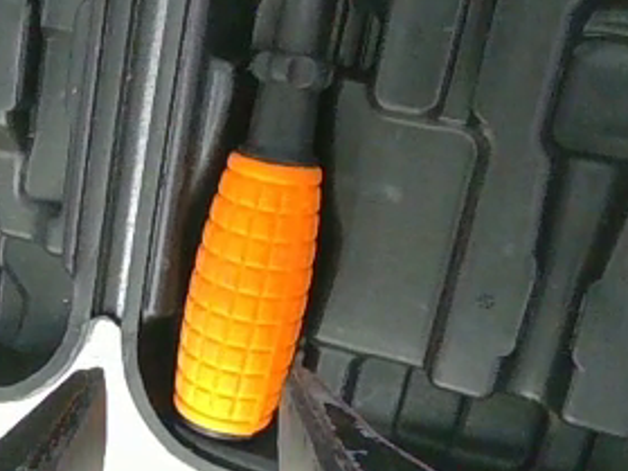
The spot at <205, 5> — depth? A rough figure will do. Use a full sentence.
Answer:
The distance between the lens and the spot at <205, 5> is 183 mm.
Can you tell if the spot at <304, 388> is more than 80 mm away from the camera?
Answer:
Yes
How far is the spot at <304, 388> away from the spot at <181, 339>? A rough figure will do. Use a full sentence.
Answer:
The distance separating the spot at <304, 388> and the spot at <181, 339> is roughly 80 mm.
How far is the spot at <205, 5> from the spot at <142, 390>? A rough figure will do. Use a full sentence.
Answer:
The straight-line distance between the spot at <205, 5> and the spot at <142, 390> is 86 mm.
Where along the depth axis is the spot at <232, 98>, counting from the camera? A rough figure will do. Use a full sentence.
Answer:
As far as I can tell, the spot at <232, 98> is 191 mm from the camera.
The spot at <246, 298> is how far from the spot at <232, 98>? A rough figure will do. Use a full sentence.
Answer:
A string stretched from the spot at <232, 98> to the spot at <246, 298> would measure 43 mm.
